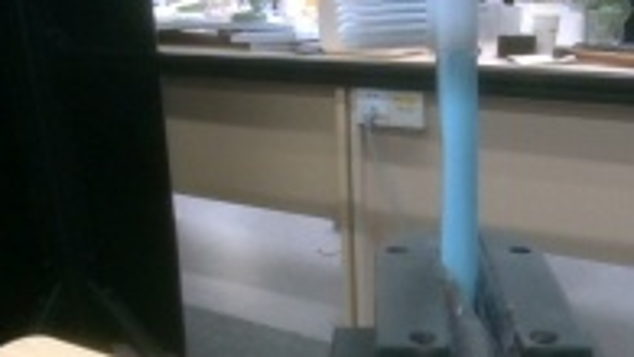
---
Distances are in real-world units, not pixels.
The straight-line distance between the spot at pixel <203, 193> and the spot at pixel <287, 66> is 0.89 meters.
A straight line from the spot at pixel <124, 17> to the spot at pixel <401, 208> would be 0.77 meters long.
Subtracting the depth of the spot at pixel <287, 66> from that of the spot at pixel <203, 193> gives 0.82 meters.
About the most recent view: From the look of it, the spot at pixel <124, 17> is 1.33 meters from the camera.
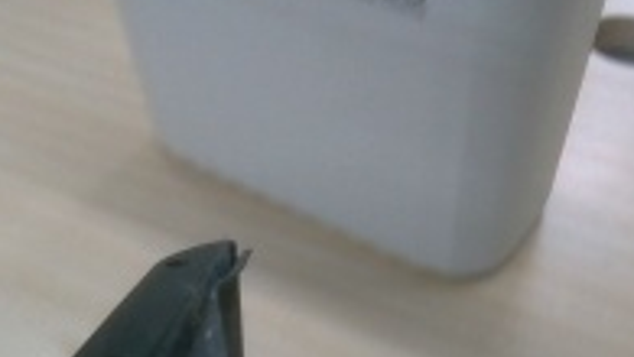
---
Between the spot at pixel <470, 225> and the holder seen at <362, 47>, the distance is 0.06 meters.
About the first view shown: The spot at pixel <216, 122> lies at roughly 1.94 meters from the camera.
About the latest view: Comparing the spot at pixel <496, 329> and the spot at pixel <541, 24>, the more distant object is the spot at pixel <496, 329>.
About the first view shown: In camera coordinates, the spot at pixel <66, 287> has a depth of 1.54 meters.
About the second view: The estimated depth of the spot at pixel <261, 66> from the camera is 0.21 meters.
